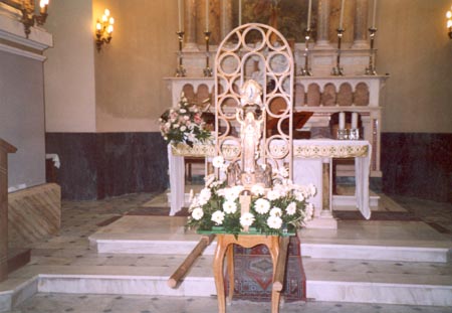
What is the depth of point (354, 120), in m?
6.06
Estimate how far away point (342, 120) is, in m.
5.96
